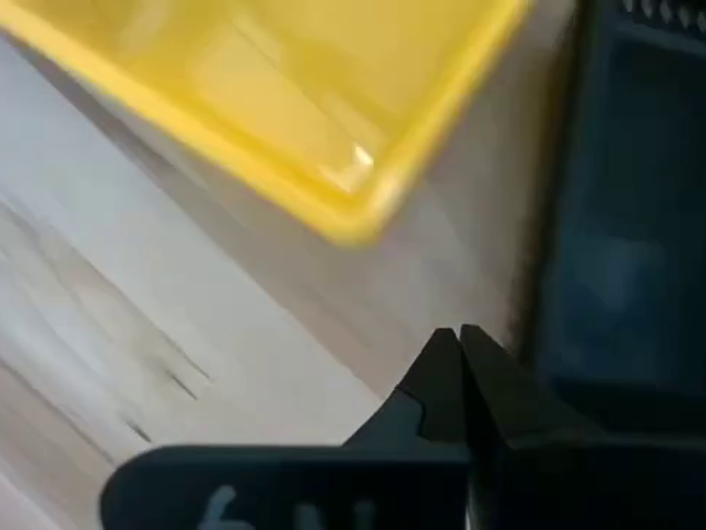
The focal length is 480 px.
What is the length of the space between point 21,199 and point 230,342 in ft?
0.357

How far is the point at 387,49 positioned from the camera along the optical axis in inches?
8.51

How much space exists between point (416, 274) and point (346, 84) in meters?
0.092

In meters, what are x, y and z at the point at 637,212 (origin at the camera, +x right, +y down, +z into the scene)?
(0.133, -0.025, 0.208)

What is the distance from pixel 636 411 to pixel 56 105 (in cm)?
29.4

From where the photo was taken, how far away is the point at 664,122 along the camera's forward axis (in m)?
0.208

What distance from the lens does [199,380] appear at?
0.216 metres

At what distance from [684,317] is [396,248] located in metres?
0.141

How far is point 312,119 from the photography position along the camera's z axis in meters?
0.217

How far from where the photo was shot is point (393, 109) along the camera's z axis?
0.215m

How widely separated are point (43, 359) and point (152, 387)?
1.86 inches

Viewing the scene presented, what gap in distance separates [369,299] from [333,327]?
0.021 meters

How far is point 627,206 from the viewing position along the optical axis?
0.208 metres

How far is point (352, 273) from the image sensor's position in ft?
0.707

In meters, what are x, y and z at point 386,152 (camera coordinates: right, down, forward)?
(0.015, -0.051, 0.213)

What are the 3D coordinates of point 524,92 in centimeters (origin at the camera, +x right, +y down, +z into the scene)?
(8.1, -8.1, 21.5)

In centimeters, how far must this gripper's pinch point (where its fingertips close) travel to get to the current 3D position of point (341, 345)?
11.2

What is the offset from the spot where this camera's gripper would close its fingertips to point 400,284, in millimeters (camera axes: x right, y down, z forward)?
(-1, -10, 107)

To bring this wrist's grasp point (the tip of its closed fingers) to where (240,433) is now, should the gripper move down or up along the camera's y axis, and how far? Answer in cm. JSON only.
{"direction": "down", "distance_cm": 5.5}

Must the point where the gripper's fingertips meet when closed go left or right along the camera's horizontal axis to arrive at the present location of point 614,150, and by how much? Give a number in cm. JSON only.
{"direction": "right", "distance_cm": 9.9}

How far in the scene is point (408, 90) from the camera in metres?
0.215

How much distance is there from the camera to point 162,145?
0.721 feet
